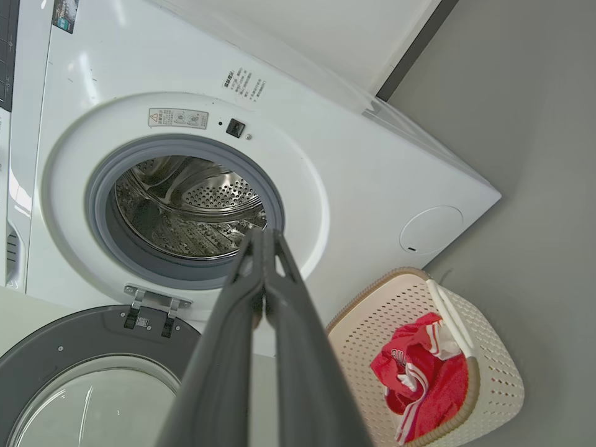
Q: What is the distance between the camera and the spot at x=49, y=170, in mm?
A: 419 mm or so.
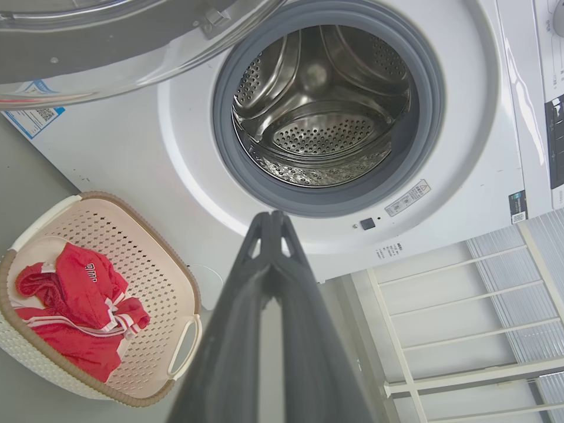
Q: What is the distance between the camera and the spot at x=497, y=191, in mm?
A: 469 mm or so.
